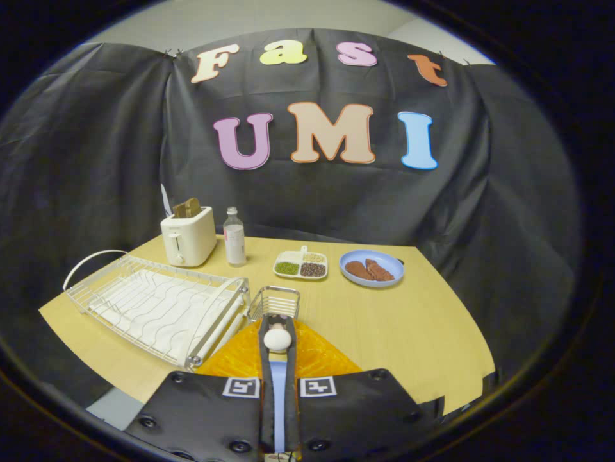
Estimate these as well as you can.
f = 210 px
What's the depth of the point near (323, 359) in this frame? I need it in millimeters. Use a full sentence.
Relative to the camera, the point near (323, 359) sits at a depth of 85 millimetres.
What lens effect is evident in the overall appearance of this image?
Fisheye distortion with dark corners
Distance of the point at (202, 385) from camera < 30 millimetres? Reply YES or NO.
NO.
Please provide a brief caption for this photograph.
Robotic gripper over a kitchen-themed tabletop
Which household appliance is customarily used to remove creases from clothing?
An iron
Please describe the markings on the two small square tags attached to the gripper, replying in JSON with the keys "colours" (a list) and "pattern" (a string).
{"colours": ["black", "white"], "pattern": "blocky square marker pattern"}
